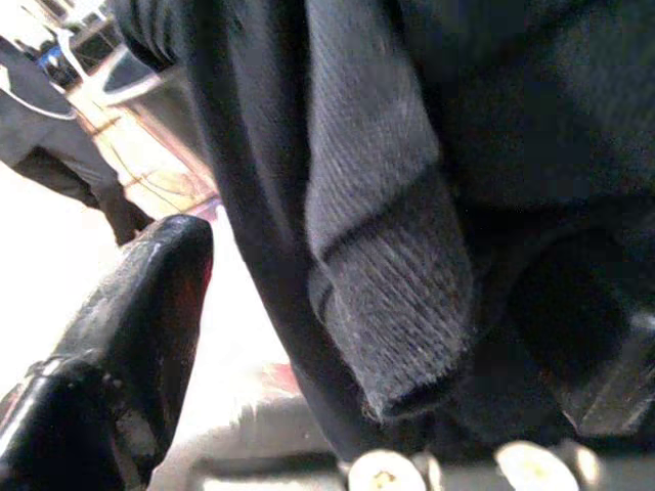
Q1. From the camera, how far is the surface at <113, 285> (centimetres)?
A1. roughly 6.3 centimetres

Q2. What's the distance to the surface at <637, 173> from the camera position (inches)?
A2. roughly 2.6 inches

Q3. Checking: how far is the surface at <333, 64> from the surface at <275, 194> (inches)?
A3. roughly 1.1 inches

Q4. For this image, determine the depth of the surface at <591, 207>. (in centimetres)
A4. roughly 7.2 centimetres

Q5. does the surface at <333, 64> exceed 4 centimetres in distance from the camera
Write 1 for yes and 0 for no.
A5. 1

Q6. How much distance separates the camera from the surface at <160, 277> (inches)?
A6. roughly 2.7 inches

